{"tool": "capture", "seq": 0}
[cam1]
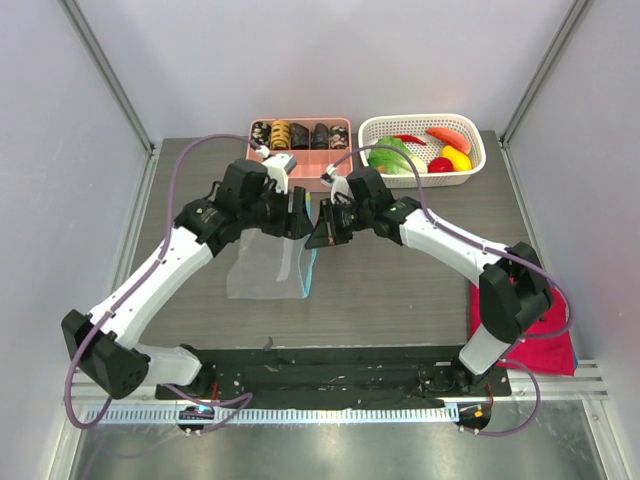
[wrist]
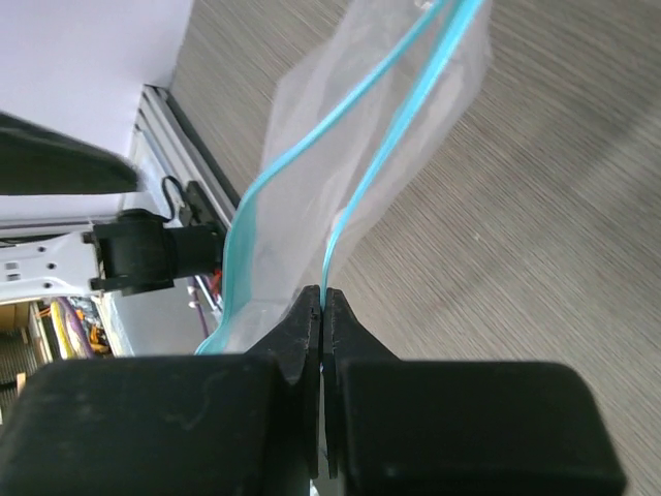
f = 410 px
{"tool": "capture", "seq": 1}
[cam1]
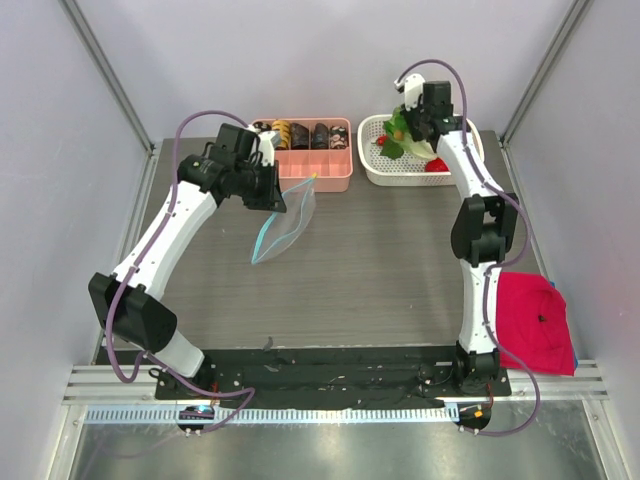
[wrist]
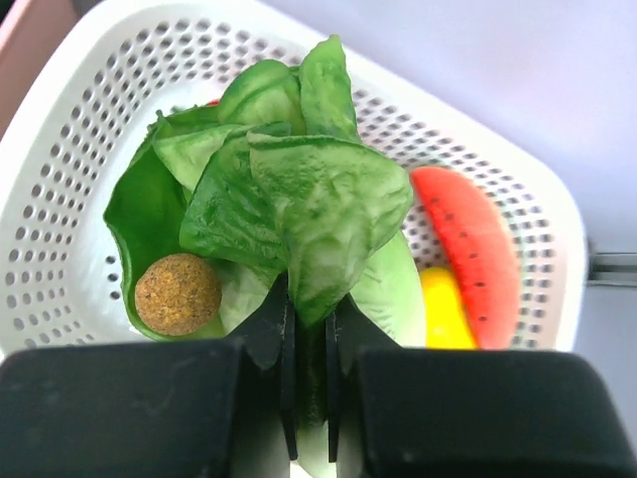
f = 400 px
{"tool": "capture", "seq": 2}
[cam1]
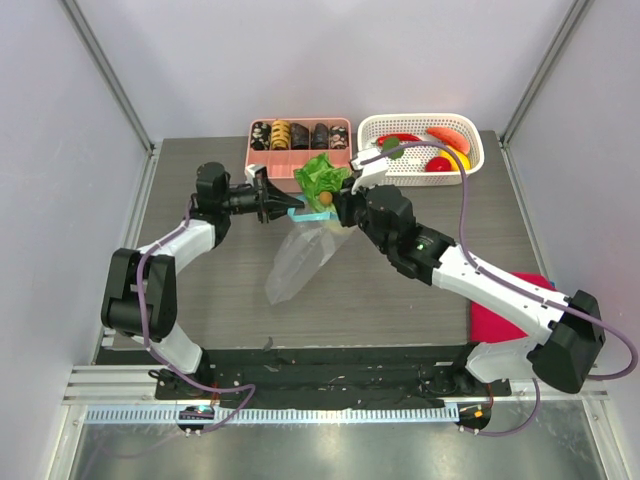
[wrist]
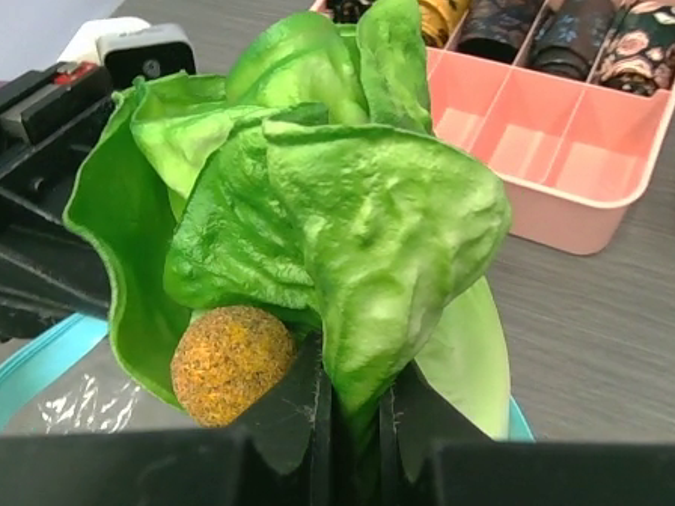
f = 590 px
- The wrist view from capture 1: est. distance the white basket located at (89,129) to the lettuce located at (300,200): 18.5 cm
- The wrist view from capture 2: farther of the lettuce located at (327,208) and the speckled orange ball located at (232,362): the speckled orange ball
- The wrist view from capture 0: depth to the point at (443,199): 28.9 cm
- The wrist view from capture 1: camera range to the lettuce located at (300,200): 9.5 cm
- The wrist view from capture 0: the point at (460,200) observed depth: 28.0 cm
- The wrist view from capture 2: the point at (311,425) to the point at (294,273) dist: 4.2 cm
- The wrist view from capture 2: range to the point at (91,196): 14.0 cm
